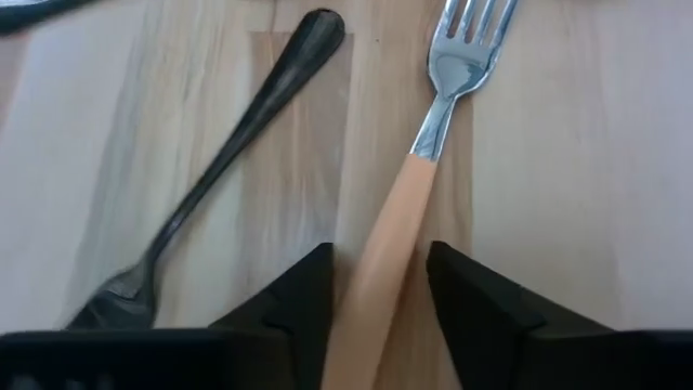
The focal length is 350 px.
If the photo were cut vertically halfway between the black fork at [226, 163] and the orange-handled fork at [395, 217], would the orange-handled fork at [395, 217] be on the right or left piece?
Right
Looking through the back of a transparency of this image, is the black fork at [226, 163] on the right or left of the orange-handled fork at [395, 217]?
Right
